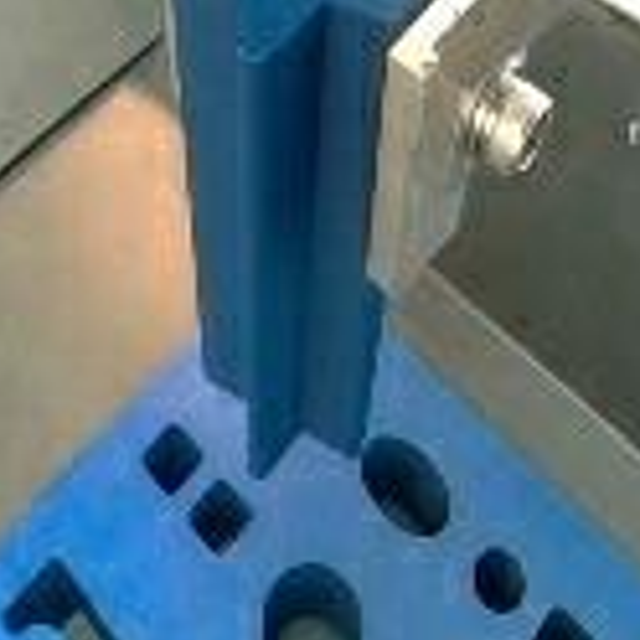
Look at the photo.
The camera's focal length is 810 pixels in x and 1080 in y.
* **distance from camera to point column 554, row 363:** 45.5 cm.
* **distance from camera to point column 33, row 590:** 35.1 cm.
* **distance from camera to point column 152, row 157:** 52.7 cm.
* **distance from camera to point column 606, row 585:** 35.5 cm.
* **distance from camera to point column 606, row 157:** 37.4 cm.
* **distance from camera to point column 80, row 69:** 54.4 cm.
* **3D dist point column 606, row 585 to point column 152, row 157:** 33.5 cm.
